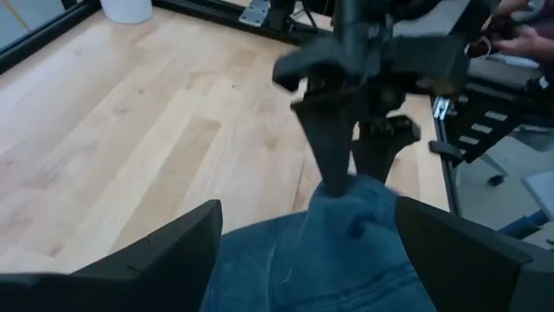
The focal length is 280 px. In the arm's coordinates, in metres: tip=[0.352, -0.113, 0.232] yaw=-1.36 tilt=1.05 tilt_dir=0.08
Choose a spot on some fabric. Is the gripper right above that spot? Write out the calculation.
Fabric: pixel (362, 277)
Going straight down, the gripper lands: below the picture
Offset right in the picture ≈ 0.067 m
Offset up in the picture ≈ 0.003 m
Picture right, in the arm's axes = (cos(yaw), sin(yaw)) = (cos(-1.36), sin(-1.36)) = (0.209, -0.978)
Picture up, in the arm's axes = (-sin(yaw), cos(yaw)) = (0.978, 0.209)
Move = offset right × picture right + offset up × picture up = 0.067 × (0.209, -0.978) + 0.003 × (0.978, 0.209) = (0.017, -0.065) m
Target = tip + move = (0.352, -0.113) + (0.017, -0.065) = (0.369, -0.178) m
Distance to move = √(0.017² + (-0.065)²) = 0.067 m
Lined up (within 0.02 m)? 0.067 ≥ 0.02, so no
